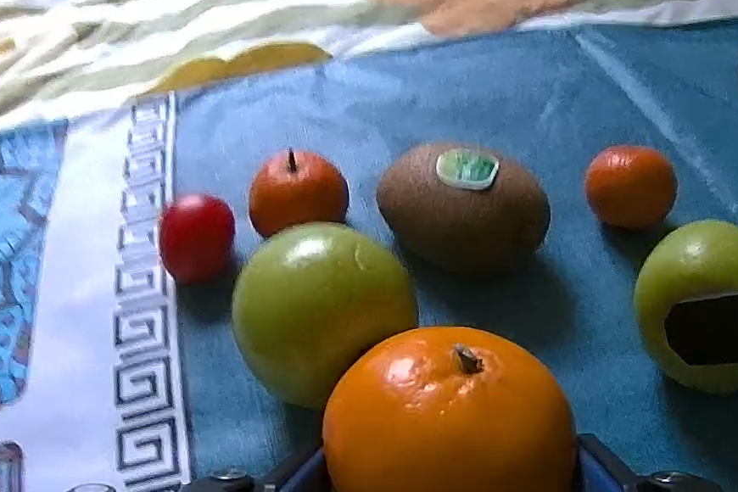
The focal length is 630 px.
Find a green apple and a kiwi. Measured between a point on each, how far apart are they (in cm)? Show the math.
Green apple: pixel (318, 294), depth: about 17.0 cm
Kiwi: pixel (473, 233), depth: about 21.1 cm
Difference in the image plane: about 4.9 cm
Depth difference = 21.1 - 17.0 = 4.1 cm
Straight-line distance = sqrt(difference in the image plane^2 + depth difference^2) = sqrt(4.9^2 + 4.1^2) = 6.4 cm
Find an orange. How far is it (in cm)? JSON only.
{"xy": [445, 432], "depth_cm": 12.3}
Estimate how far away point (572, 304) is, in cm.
22.7
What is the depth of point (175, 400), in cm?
19.7
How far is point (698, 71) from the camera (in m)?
0.340
